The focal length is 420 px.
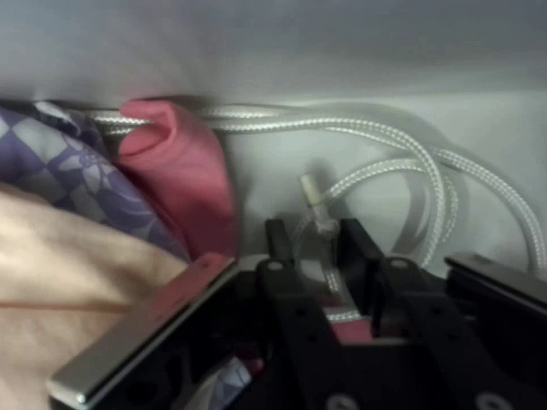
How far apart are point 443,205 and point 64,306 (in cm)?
15.6

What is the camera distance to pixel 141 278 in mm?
133

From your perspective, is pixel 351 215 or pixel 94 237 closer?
pixel 94 237

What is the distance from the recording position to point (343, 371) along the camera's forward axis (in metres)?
0.08

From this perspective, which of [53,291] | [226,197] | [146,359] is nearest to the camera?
[146,359]

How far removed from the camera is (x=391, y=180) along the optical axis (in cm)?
19.3

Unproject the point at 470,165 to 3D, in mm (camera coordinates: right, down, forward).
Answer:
(87, -18, 192)

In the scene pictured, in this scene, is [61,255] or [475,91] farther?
[475,91]

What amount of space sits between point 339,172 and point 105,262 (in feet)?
0.35

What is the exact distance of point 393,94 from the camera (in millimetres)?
182

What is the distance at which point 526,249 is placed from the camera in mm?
202

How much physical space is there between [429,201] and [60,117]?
0.530 feet

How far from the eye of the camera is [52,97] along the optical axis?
156 millimetres

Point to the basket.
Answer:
(245, 45)

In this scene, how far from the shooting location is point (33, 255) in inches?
4.79

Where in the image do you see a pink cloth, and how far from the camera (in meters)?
[182,176], 0.166 meters

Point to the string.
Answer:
[439,199]

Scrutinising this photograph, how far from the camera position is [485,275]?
0.12 meters

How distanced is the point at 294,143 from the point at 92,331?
113 millimetres

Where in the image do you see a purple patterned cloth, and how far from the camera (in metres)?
(50, 154), 0.149 metres

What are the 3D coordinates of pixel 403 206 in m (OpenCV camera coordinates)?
(0.059, 0.001, 0.195)
